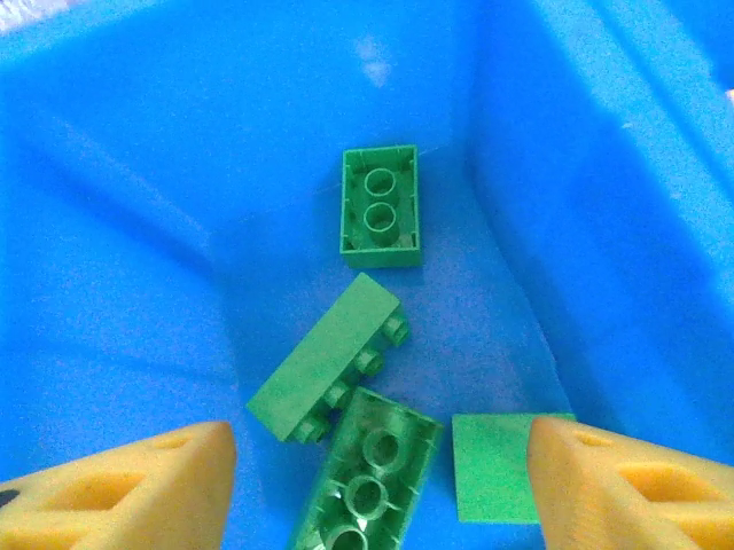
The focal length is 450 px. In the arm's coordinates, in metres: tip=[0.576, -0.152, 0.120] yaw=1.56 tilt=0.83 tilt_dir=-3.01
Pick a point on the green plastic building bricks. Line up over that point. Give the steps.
Green plastic building bricks: pixel (380, 207)
Going straight down, the gripper lands at: (407, 448)
Error right in the picture ≈ -0.009 m
Error up in the picture ≈ 0.090 m
Picture right, in the arm's axes = (cos(yaw), sin(yaw)) = (cos(1.56), sin(1.56)) = (0.011, 1.000)
Picture up, in the arm's axes = (-sin(yaw), cos(yaw)) = (-1.000, 0.011)
Move = error right · picture right + error up · picture up = -0.009 · (0.011, 1.000) + 0.090 · (-1.000, 0.011) = (-0.090, -0.008) m
New position = tip + move = (0.576, -0.152) + (-0.090, -0.008) = (0.486, -0.160) m
Length of the move = √((-0.090)² + (-0.008)²) = 0.090 m
Lined up already (within 0.02 m)? 0.090 ≥ 0.02, so no
